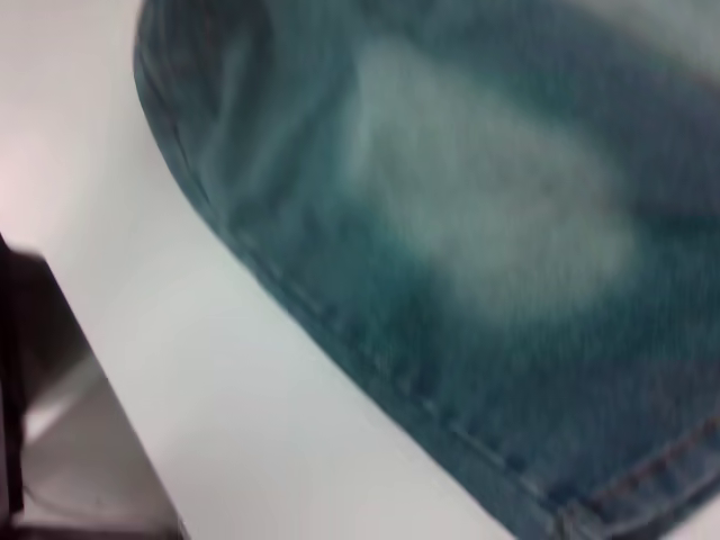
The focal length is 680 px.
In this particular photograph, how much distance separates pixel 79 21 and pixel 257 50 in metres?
0.246

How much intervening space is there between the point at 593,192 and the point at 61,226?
38.7cm

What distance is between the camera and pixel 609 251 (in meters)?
0.297

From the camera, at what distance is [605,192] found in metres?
0.307

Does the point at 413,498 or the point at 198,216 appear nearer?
the point at 413,498

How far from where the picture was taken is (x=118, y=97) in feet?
1.771

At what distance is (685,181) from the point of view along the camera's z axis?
0.291 meters

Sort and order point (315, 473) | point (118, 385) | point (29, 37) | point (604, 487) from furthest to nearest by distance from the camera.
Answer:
point (29, 37) > point (118, 385) > point (315, 473) > point (604, 487)

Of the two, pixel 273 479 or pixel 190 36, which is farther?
pixel 190 36

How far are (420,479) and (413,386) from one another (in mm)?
42

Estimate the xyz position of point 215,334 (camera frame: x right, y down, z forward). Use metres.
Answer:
(-0.088, 0.037, 0.397)

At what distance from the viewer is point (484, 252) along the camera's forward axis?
0.327 meters

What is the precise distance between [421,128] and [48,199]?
0.322 meters

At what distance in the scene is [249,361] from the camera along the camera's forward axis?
377mm

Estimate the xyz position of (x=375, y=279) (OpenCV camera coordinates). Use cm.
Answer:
(0.4, 0.4, 35.3)

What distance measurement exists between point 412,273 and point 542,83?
11.5cm

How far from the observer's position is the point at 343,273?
364mm

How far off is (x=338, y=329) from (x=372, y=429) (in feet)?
0.186

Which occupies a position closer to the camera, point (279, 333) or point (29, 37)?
point (279, 333)

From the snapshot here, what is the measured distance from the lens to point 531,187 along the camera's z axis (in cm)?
32.6

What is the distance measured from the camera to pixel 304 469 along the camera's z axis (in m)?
0.335

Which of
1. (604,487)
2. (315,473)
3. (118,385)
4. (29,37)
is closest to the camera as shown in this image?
(604,487)

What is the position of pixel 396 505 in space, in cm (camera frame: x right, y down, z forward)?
(1.3, 10.4, 30.5)
